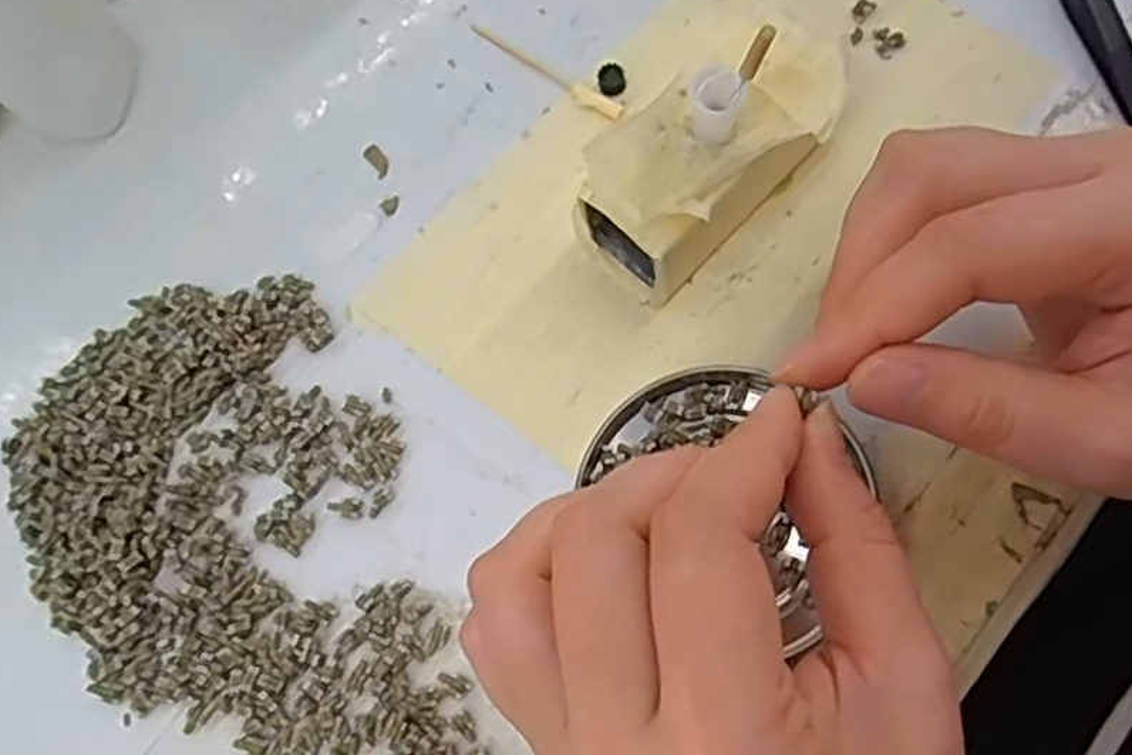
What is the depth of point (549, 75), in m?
0.276
